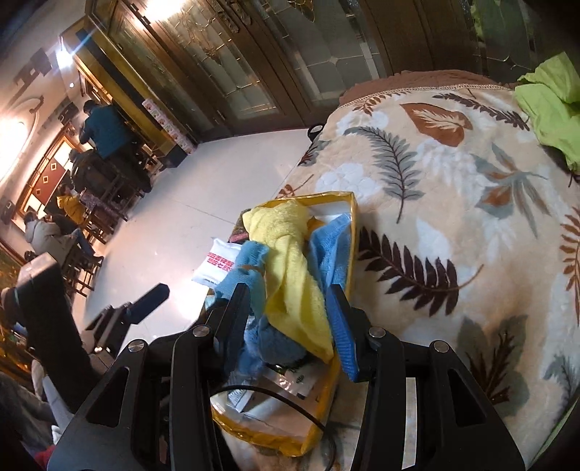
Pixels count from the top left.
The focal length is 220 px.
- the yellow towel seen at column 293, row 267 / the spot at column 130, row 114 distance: 272.3 centimeters
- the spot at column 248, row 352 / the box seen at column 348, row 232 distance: 16.8 centimeters
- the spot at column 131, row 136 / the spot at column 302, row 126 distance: 218.4 centimeters
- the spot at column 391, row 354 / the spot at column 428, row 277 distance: 18.2 centimeters
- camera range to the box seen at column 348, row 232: 23.9 centimeters
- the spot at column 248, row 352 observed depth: 21.0 centimeters
